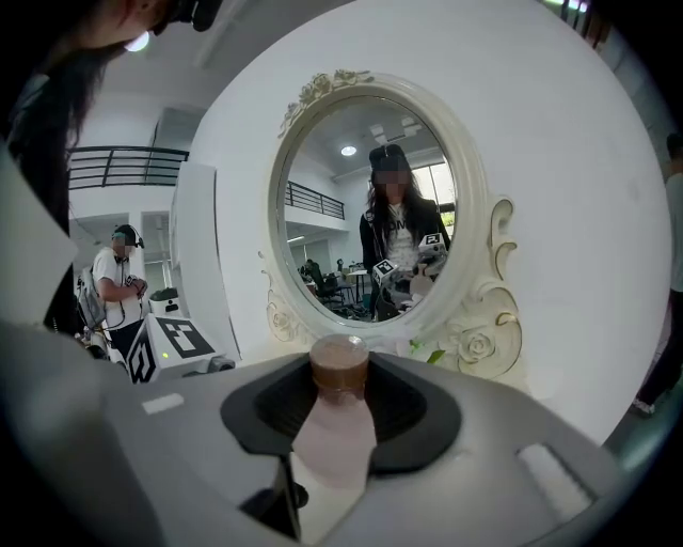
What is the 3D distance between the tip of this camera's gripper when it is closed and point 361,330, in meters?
0.260

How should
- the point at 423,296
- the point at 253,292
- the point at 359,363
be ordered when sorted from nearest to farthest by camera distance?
the point at 359,363 → the point at 423,296 → the point at 253,292

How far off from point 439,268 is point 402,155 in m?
0.225

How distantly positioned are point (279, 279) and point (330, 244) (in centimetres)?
18.2

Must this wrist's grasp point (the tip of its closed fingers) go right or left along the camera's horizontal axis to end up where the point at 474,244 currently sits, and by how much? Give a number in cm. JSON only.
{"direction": "right", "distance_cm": 20.0}

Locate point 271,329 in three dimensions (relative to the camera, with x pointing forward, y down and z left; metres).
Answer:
(0.513, 0.201, 0.243)

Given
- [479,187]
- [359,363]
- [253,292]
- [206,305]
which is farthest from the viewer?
[206,305]

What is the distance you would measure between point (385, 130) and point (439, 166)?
13.8 centimetres

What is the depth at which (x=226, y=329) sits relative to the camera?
901 millimetres

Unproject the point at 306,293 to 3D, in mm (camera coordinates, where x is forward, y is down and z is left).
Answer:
(439, 61, 98)

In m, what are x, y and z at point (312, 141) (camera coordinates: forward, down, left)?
(0.363, -0.351, 0.081)

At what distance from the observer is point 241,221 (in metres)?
0.597

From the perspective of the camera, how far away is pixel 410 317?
0.272 metres

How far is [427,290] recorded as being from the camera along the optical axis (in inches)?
10.46

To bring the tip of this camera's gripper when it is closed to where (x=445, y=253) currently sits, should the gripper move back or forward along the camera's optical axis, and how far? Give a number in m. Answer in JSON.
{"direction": "forward", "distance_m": 0.137}

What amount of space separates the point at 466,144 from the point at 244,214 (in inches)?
27.64

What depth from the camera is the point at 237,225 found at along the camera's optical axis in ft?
2.076

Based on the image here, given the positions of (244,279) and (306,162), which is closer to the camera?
(306,162)

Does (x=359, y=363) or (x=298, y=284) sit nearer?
(x=359, y=363)

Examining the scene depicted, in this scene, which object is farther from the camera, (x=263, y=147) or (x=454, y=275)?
(x=263, y=147)

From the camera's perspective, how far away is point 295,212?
432 millimetres

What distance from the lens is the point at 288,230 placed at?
1.474ft

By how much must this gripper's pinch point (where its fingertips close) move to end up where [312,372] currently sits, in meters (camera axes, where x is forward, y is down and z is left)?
(-0.016, 0.010, 0.012)

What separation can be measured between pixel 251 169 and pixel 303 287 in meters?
0.490

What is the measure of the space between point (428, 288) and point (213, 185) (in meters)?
1.333

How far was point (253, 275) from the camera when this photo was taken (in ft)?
1.897

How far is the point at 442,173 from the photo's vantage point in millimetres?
225
